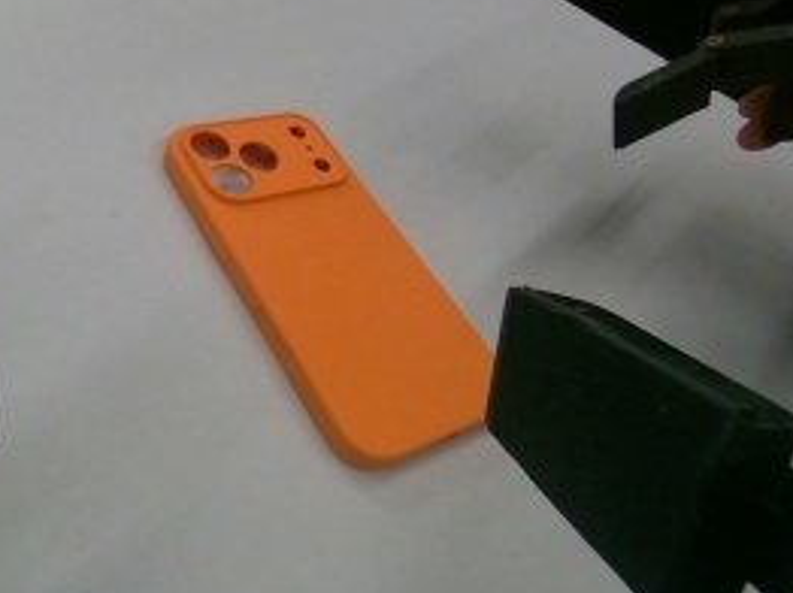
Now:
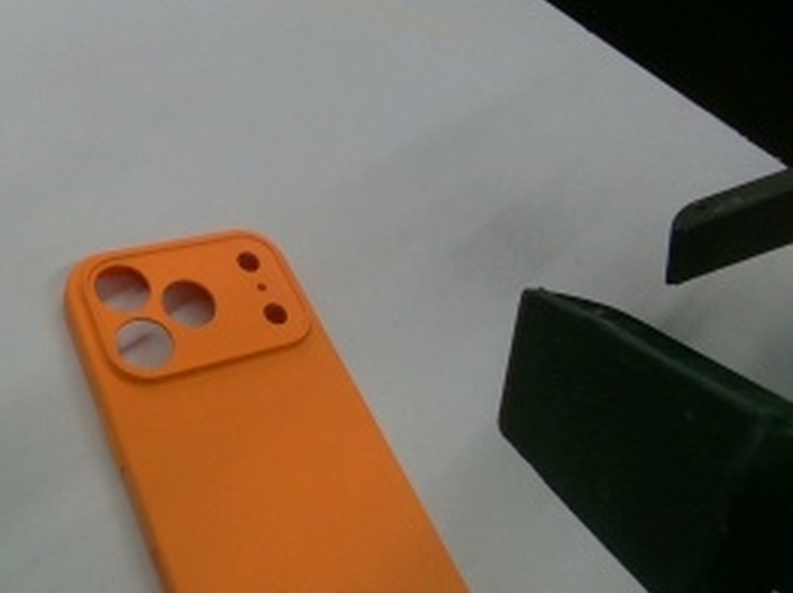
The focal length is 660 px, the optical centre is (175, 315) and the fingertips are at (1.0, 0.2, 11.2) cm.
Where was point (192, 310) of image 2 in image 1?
[262, 161]
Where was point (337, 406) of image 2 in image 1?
[374, 224]
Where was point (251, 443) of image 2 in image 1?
[317, 244]
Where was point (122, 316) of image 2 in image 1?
[213, 162]
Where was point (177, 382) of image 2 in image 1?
[259, 204]
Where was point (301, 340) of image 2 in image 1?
[342, 181]
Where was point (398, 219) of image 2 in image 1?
[403, 116]
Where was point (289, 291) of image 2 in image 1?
[329, 151]
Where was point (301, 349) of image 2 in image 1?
[343, 187]
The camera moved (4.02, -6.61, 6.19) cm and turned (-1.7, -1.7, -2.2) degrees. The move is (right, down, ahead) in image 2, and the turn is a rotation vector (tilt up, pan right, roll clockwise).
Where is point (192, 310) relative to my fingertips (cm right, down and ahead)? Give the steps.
Match in image 1: (262, 161)
Lens distortion: small
Without the rotation = (262, 161) rotated by (1.7, 1.7, 2.2) degrees = (289, 143)
Disparity in y = 143 − 310 = -167 px
Pixels from centre = 143 − 315 = -172 px
Depth = (focal length × move down − pixels from centre × move ahead) / disparity = (660 × (-6.61) − (-172) × 6.19) / (-167) = (-4362.6 − (-1064.68)) / (-167) = -3297.92 / (-167) = 19.7 cm
Right of the camera = (x − centre x) × depth / focal length = (192 − 175) × 19.7 / 660 = 0.5 cm
Down from the camera = (y − centre y) × depth / focal length = (310 − 315) × 19.7 / 660 = -0.1 cm
From the fingertips = (right, down, depth) − fingertips = (0.5, -0.1, 19.7) − (1.0, 0.2, 11.2) = (-0.5, -0.3, 8.5) cm
Is that point where the fingertips would close? no
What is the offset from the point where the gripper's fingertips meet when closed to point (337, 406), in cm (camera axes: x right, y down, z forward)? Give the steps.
Match in image 1: (374, 224)
Lens distortion: small
Without the rotation = (374, 224) rotated by (1.7, 1.7, 2.2) degrees = (400, 211)
Disparity in y = 211 − 406 = -195 px
Pixels from centre = 211 − 315 = -104 px
Depth = (focal length × move down − pixels from centre × move ahead) / disparity = (660 × (-6.61) − (-104) × 6.19) / (-195) = (-4362.6 − (-643.76)) / (-195) = -3718.84 / (-195) = 19.1 cm
Right of the camera = (x − centre x) × depth / focal length = (337 − 175) × 19.1 / 660 = 4.7 cm
Down from the camera = (y − centre y) × depth / focal length = (406 − 315) × 19.1 / 660 = 2.6 cm
From the fingertips = (right, down, depth) − fingertips = (4.7, 2.6, 19.1) − (1.0, 0.2, 11.2) = (3.7, 2.4, 7.9) cm
Is that point where the fingertips would close? no
